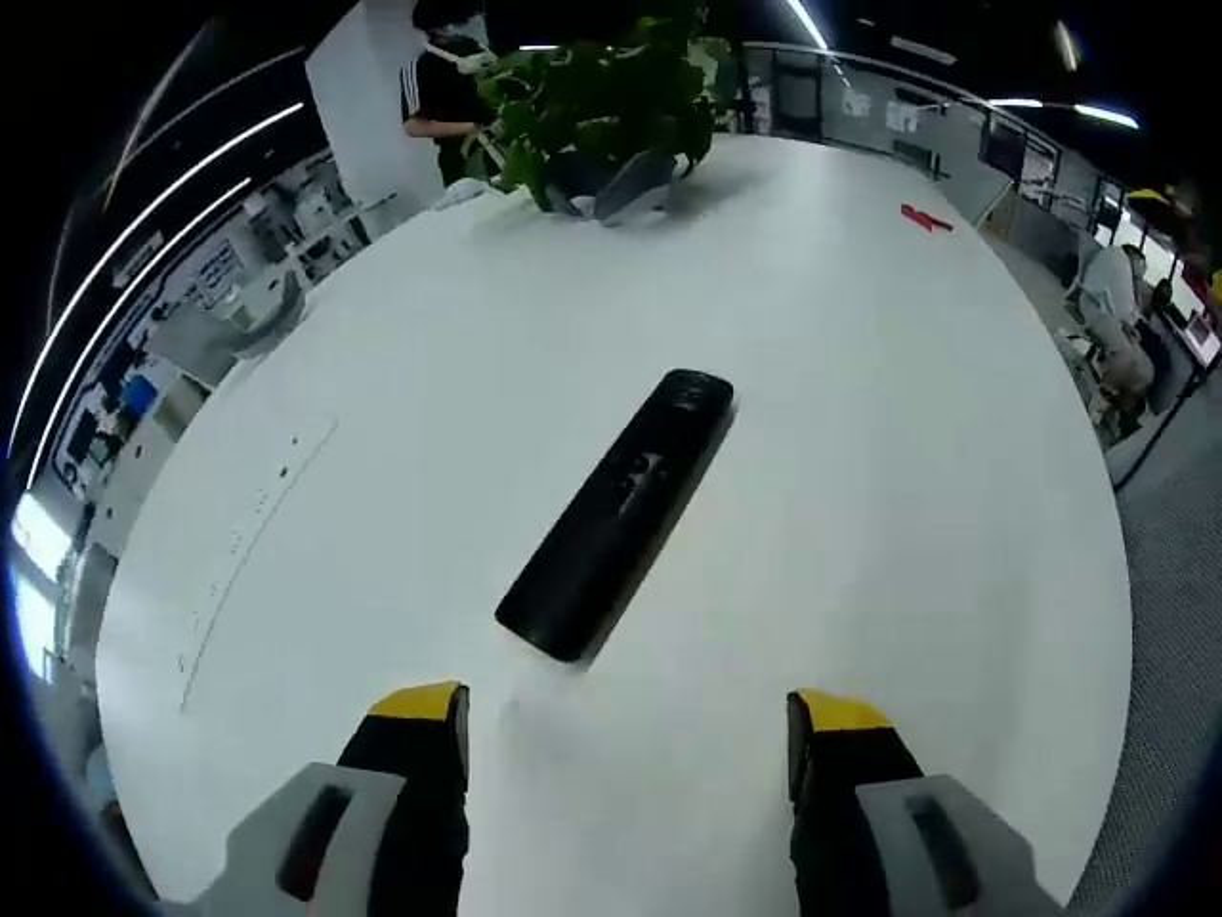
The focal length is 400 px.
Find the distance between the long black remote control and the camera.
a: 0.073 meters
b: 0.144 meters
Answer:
b
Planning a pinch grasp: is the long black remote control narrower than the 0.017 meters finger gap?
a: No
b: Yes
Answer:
a
